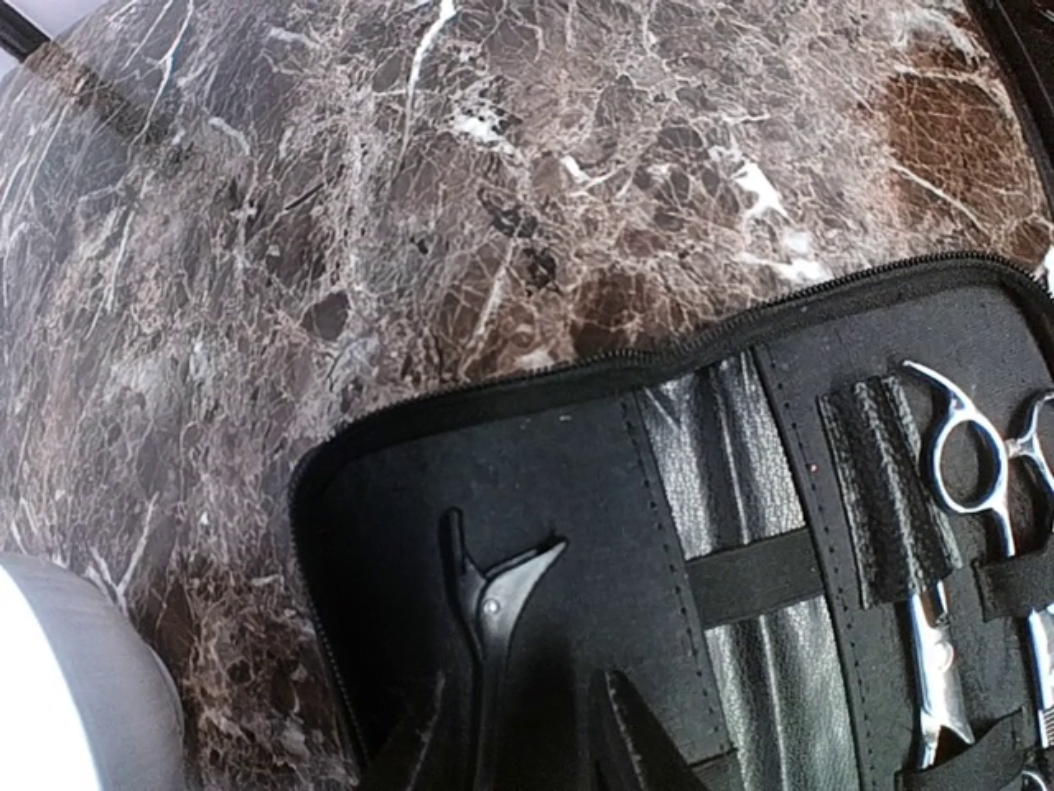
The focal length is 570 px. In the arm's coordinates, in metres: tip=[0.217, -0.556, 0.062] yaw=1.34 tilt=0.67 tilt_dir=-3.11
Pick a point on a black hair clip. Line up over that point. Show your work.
Black hair clip: pixel (481, 618)
Going straight down, the gripper lands at: (554, 655)
Offset right in the image: about -0.018 m
Offset up in the image: about 0.009 m
Image right, in the arm's axes = (cos(yaw), sin(yaw)) = (cos(1.34), sin(1.34)) = (0.229, 0.973)
Image up, in the arm's axes = (-sin(yaw), cos(yaw)) = (-0.973, 0.229)
Move = offset right * image right + offset up * image up = -0.018 * (0.229, 0.973) + 0.009 * (-0.973, 0.229) = (-0.013, -0.015) m
Target = tip + move = (0.217, -0.556) + (-0.013, -0.015) = (0.204, -0.571) m
Length of the move = sqrt((-0.013)^2 + (-0.015)^2) = 0.01985 m
Lined up to begin with (within 0.02 m)? 0.01985 < 0.02, so yes
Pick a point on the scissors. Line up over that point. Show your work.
Scissors: pixel (964, 478)
Going straight down, the gripper lands at: (554, 655)
Offset right in the image: about 0.106 m
Offset up in the image: about 0.035 m
Image right, in the arm's axes = (cos(yaw), sin(yaw)) = (cos(1.34), sin(1.34)) = (0.229, 0.973)
Image up, in the arm's axes = (-sin(yaw), cos(yaw)) = (-0.973, 0.229)
Move = offset right * image right + offset up * image up = 0.106 * (0.229, 0.973) + 0.035 * (-0.973, 0.229) = (-0.010, 0.111) m
Target = tip + move = (0.217, -0.556) + (-0.010, 0.111) = (0.207, -0.445) m
Length of the move = sqrt((-0.010)^2 + 0.111^2) = 0.111 m
Lined up to begin with (within 0.02 m)? 0.111 >= 0.02, so no
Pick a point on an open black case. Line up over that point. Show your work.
Open black case: pixel (544, 478)
Going straight down, the gripper lands at: (554, 655)
Offset right in the image: about -0.002 m
Offset up in the image: about 0.043 m
Image right, in the arm's axes = (cos(yaw), sin(yaw)) = (cos(1.34), sin(1.34)) = (0.229, 0.973)
Image up, in the arm's axes = (-sin(yaw), cos(yaw)) = (-0.973, 0.229)
Move = offset right * image right + offset up * image up = -0.002 * (0.229, 0.973) + 0.043 * (-0.973, 0.229) = (-0.042, 0.008) m
Target = tip + move = (0.217, -0.556) + (-0.042, 0.008) = (0.175, -0.548) m
Length of the move = sqrt((-0.042)^2 + 0.008^2) = 0.043 m
Lined up to begin with (within 0.02 m)? 0.043 >= 0.02, so no
